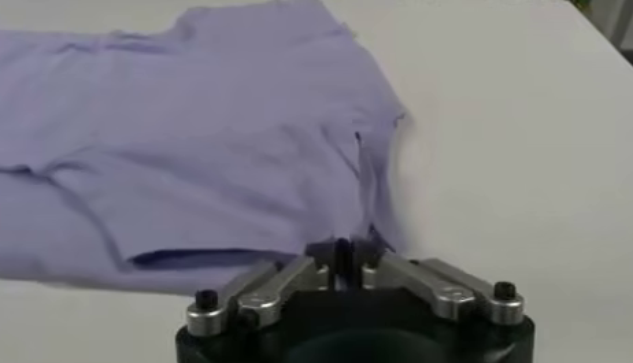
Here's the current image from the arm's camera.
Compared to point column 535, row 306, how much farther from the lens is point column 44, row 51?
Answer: 23.6 cm
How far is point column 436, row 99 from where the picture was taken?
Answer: 36.8 cm
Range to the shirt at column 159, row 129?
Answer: 34.3 cm
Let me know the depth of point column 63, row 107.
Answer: 37.3 cm
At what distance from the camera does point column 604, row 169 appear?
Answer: 29.2 cm
